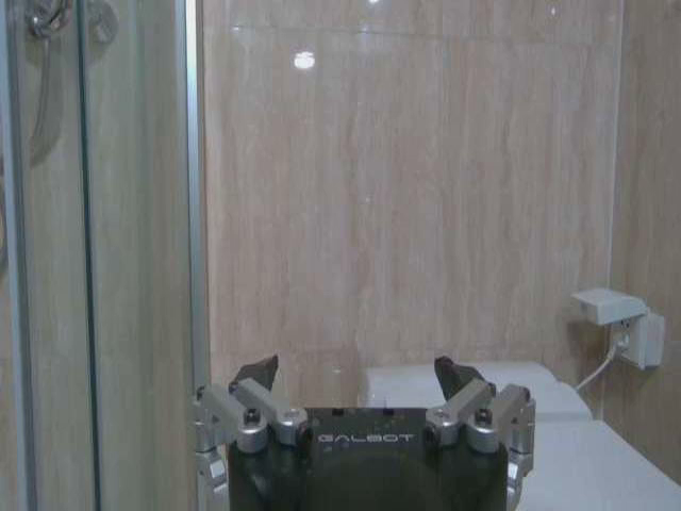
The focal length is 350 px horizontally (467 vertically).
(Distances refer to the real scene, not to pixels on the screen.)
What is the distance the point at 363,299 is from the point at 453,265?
245 millimetres

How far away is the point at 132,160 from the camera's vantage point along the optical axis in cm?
79.5

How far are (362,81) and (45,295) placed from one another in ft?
2.861

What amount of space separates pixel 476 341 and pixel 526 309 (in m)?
0.151

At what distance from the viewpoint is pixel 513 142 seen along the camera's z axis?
35.17 inches

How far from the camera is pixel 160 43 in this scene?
31.23 inches

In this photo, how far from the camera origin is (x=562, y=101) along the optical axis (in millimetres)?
902

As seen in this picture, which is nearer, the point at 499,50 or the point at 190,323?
the point at 190,323

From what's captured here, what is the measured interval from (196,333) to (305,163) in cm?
40.6

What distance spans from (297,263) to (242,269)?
138mm

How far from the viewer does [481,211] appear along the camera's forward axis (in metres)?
0.896

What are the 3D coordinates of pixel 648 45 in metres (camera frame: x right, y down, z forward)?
(0.735, -0.395, 0.837)

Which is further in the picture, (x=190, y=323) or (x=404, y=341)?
(x=404, y=341)

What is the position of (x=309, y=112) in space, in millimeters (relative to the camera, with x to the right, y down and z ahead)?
(-93, -280, 864)

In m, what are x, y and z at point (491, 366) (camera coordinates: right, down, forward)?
(0.341, 0.185, 0.811)

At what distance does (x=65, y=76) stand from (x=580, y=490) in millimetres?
1210

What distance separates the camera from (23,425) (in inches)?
30.98

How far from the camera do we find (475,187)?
0.891m

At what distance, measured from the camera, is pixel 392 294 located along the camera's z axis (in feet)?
2.920

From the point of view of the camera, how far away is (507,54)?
0.892 metres

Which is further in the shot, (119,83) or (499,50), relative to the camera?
(499,50)
